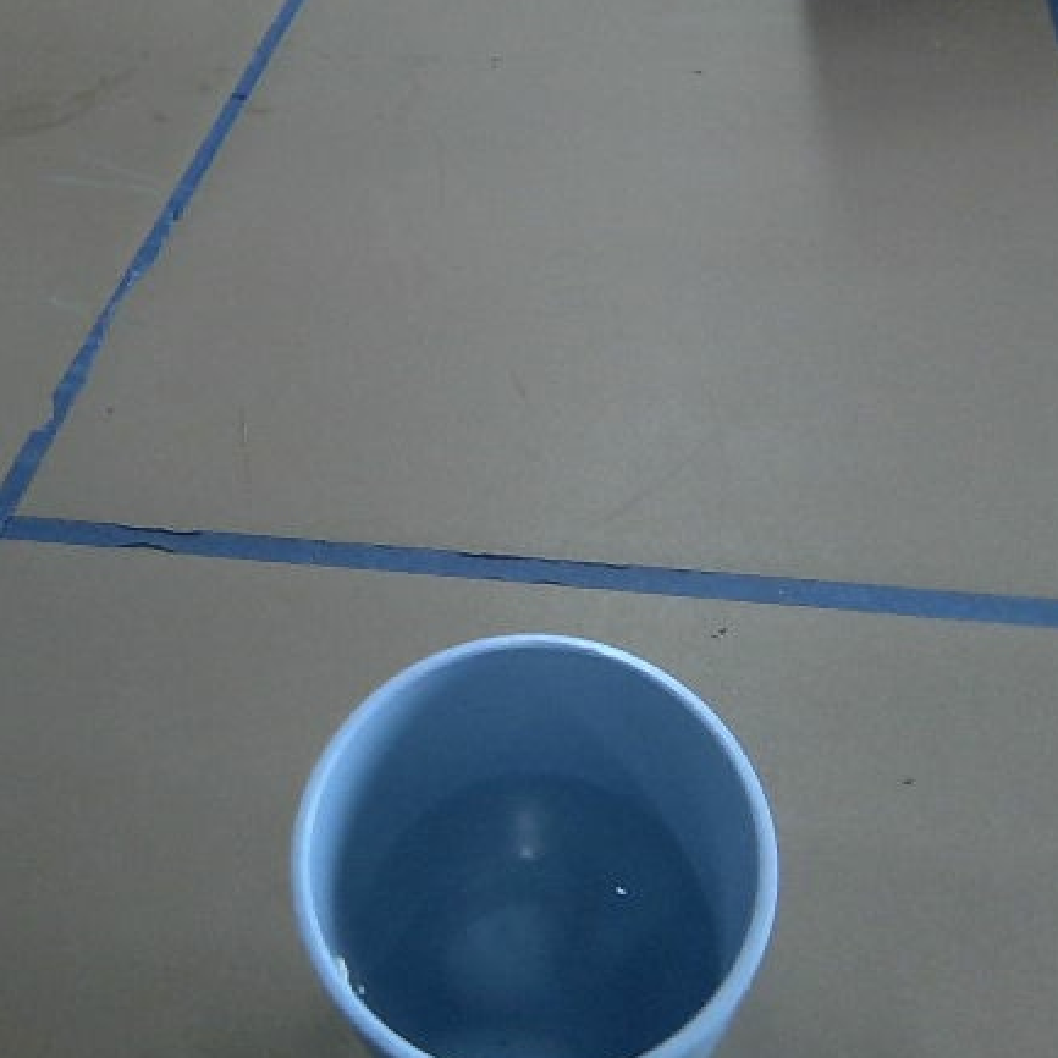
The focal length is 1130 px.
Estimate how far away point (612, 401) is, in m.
0.401
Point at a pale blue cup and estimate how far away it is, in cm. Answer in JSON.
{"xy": [533, 841], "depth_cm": 25.1}
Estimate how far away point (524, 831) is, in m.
0.249
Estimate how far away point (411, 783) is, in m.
0.223
